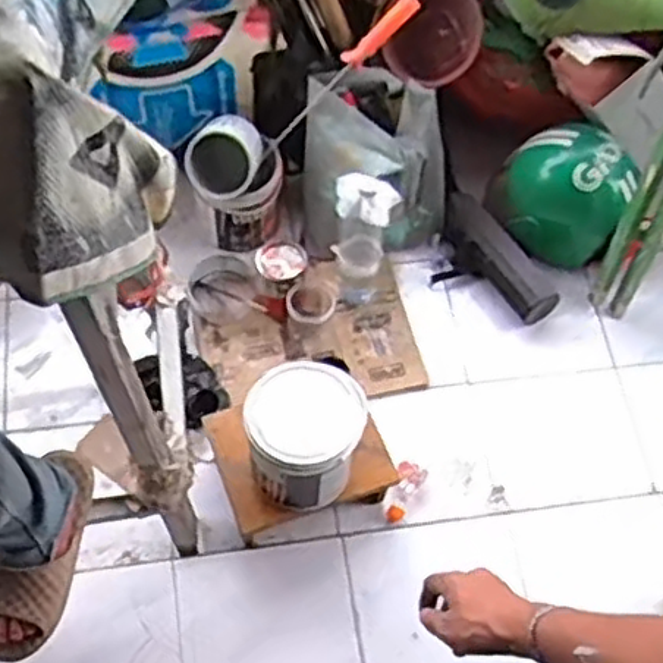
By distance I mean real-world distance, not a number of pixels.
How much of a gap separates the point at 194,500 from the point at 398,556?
37.6cm

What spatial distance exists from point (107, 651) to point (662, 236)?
1.264 metres

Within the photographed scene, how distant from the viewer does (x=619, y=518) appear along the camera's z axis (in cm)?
155.8

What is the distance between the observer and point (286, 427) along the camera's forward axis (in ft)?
4.351

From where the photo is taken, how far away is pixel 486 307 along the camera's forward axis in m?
1.847

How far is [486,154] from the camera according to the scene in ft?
6.023

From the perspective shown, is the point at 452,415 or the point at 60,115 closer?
the point at 60,115

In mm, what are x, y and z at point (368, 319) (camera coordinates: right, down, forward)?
(76, -22, 1801)

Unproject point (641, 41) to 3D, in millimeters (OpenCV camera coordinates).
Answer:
(574, -530, 1715)

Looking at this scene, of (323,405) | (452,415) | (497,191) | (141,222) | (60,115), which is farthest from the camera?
(497,191)

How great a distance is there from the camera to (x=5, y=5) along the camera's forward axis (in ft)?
2.474

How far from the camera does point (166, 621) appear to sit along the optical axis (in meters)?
1.444

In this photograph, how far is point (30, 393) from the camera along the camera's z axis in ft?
5.530

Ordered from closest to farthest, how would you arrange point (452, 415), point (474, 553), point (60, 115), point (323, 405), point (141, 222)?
point (60, 115) → point (141, 222) → point (323, 405) → point (474, 553) → point (452, 415)

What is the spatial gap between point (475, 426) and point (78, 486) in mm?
817

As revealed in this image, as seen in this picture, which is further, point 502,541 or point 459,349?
point 459,349

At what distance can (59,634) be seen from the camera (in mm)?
1443

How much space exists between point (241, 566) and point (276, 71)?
95.7 cm

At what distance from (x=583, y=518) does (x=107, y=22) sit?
1108mm

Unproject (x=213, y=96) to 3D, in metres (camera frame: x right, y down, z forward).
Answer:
(-0.232, -0.454, 1.765)

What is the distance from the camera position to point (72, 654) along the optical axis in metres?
1.424

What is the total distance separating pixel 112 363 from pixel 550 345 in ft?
3.447

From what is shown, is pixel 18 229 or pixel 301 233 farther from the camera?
pixel 301 233
